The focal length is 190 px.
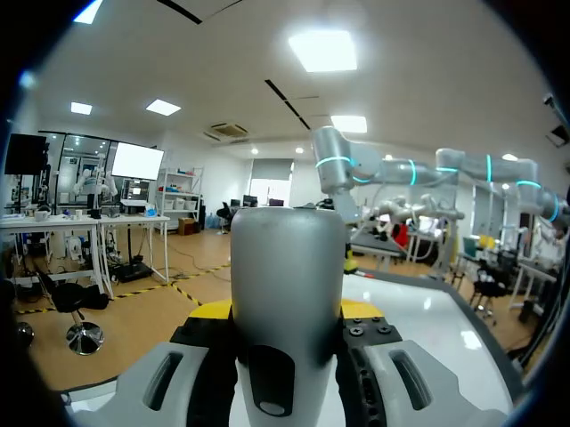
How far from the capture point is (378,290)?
569 mm

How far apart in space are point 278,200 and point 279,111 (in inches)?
112.34

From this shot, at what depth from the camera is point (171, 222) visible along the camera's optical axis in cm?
406.9

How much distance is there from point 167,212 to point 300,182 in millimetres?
3622

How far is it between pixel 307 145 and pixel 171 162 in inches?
137.41

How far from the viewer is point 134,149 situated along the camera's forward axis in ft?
4.53

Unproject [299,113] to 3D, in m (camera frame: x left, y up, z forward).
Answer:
(-0.178, 1.868, 2.918)

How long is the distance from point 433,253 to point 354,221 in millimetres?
4658

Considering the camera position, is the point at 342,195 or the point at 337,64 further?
the point at 337,64

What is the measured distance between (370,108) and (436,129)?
1.28 m

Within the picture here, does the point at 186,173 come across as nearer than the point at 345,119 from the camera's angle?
No

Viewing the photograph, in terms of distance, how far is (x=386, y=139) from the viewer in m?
3.25

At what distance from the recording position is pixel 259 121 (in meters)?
3.39

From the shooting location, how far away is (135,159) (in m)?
1.44

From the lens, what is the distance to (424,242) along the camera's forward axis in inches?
150.55

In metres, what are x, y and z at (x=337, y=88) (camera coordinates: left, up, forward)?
(-0.636, 1.765, 2.018)

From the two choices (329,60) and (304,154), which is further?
(304,154)

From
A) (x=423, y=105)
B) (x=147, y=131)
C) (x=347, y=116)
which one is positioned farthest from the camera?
(x=147, y=131)

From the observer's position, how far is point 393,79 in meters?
1.51

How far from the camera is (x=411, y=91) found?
1.58m

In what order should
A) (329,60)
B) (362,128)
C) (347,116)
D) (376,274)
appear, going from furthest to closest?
(362,128) > (347,116) > (329,60) > (376,274)

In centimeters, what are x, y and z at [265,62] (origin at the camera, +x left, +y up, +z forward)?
(27.6, 184.1, 161.7)

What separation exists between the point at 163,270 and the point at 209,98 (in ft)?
8.93
